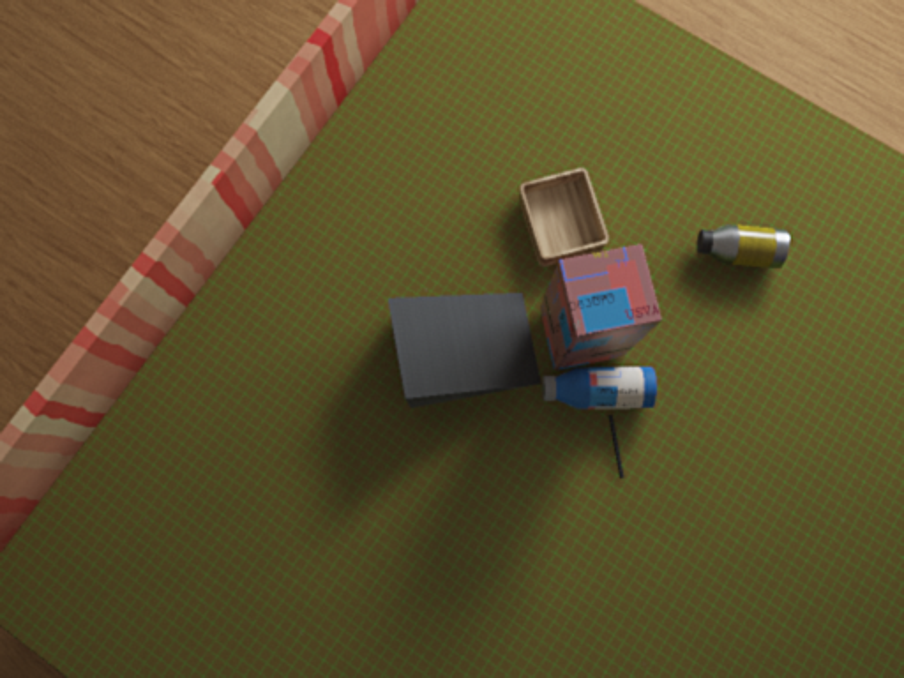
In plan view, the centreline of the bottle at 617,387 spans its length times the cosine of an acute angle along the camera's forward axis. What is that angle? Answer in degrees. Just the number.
87
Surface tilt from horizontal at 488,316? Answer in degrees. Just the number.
29
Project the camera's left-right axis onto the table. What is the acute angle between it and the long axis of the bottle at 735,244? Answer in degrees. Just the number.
6
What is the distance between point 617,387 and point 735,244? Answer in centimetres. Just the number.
23.6
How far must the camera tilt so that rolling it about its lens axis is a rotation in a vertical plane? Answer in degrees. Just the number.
78
